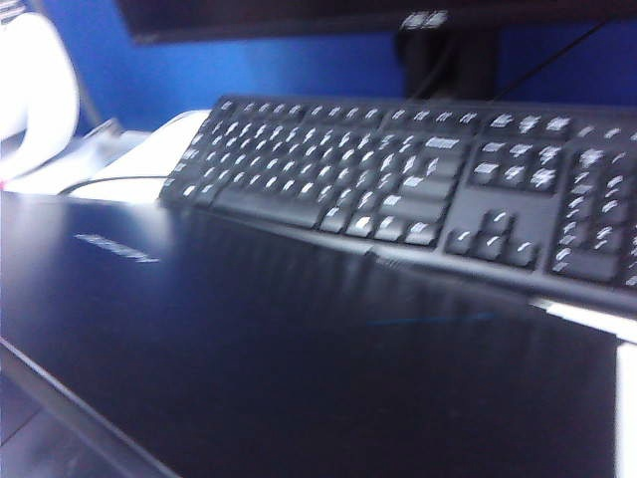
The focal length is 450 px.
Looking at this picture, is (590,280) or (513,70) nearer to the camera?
(590,280)

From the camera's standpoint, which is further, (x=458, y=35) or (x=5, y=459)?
(x=458, y=35)

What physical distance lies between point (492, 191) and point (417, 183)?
0.054 meters

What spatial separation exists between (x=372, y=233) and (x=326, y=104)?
0.156 metres

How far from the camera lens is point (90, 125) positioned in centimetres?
83.5

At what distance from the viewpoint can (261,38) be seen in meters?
0.386

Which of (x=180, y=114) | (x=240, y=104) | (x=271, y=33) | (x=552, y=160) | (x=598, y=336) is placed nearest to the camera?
(x=598, y=336)

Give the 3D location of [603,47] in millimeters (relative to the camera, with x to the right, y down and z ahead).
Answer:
(242, -164, 392)

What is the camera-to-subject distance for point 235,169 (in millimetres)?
426

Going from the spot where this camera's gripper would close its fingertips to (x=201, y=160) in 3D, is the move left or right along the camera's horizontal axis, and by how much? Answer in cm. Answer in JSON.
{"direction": "left", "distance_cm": 11.3}

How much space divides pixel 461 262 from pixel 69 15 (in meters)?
0.732

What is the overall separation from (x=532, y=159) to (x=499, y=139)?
0.100 ft

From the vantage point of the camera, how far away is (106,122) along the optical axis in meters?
0.818

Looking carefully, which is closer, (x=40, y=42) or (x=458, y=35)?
(x=458, y=35)

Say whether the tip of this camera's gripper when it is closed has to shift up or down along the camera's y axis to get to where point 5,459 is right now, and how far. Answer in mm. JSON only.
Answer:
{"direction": "down", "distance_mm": 84}

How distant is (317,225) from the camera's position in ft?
1.176

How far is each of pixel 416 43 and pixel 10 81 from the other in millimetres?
455

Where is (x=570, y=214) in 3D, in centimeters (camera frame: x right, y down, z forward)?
(15.7, -1.5, 29.0)

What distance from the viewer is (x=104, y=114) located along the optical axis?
0.825m

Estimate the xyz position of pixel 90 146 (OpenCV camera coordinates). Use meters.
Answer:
(-0.341, -0.132, 0.663)

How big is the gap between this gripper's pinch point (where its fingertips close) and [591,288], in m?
0.236

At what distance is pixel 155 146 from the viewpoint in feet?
1.891

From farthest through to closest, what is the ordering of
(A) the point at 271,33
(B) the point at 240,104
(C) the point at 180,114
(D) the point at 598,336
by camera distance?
(C) the point at 180,114
(B) the point at 240,104
(A) the point at 271,33
(D) the point at 598,336

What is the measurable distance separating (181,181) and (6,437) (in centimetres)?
25.8

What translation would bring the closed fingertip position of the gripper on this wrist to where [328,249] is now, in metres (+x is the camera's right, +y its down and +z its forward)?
(0.012, -0.028, 0.244)

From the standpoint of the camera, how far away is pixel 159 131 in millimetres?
615

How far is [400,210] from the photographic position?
0.336 metres
